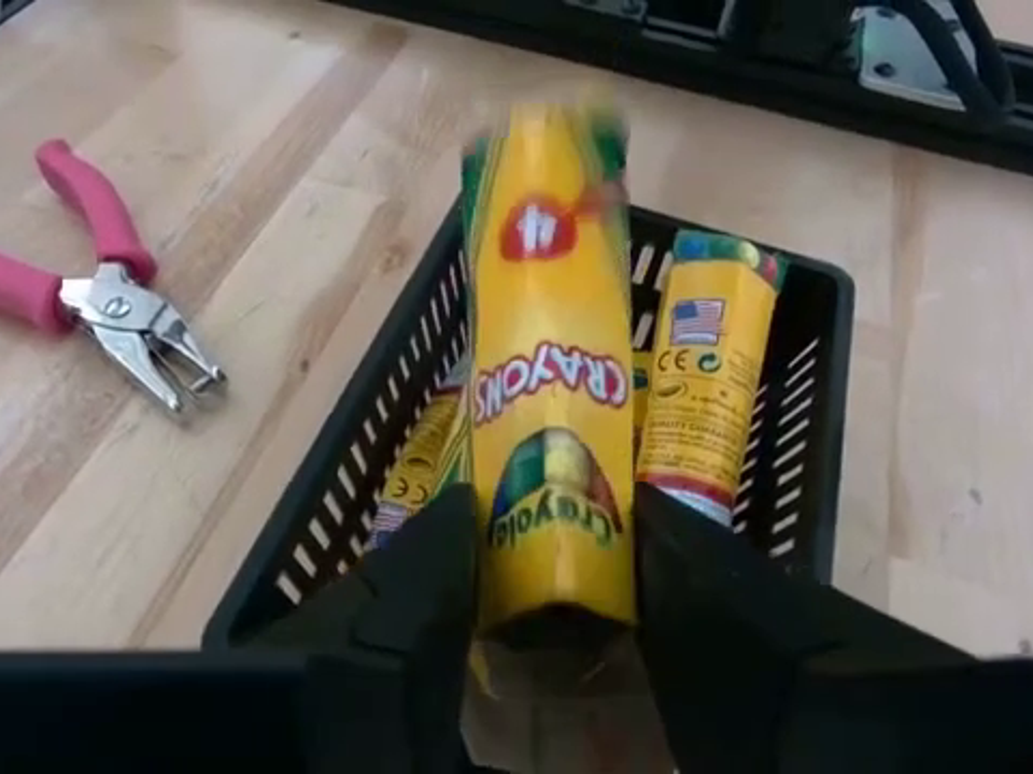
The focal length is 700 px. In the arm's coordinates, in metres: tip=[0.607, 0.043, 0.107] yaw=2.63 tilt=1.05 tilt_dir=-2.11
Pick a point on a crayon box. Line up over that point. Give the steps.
Crayon box: pixel (539, 388)
Going straight down, the gripper lands at: (545, 507)
Offset right in the picture ~ -0.002 m
Offset up in the picture ~ 0.010 m
Picture right, in the arm's axes = (cos(yaw), sin(yaw)) = (cos(2.63), sin(2.63)) = (-0.872, 0.490)
Picture up, in the arm's axes = (-sin(yaw), cos(yaw)) = (-0.490, -0.872)
Move = offset right * picture right + offset up * picture up = -0.002 * (-0.872, 0.490) + 0.010 * (-0.490, -0.872) = (-0.003, -0.010) m
New position = tip + move = (0.607, 0.043) + (-0.003, -0.010) = (0.604, 0.033) m
Distance to move = sqrt((-0.003)**2 + (-0.010)**2) = 0.010 m
Lined up to begin with (within 0.02 m)? 0.010 < 0.02, so yes
